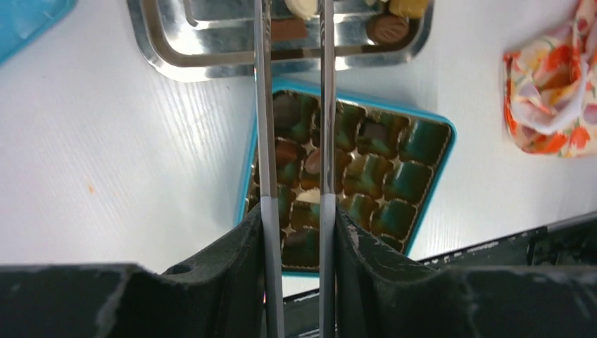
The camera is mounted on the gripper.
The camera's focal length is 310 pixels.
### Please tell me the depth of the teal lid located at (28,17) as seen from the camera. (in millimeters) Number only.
230

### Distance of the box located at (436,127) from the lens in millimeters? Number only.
282

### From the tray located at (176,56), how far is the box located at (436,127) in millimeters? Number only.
241

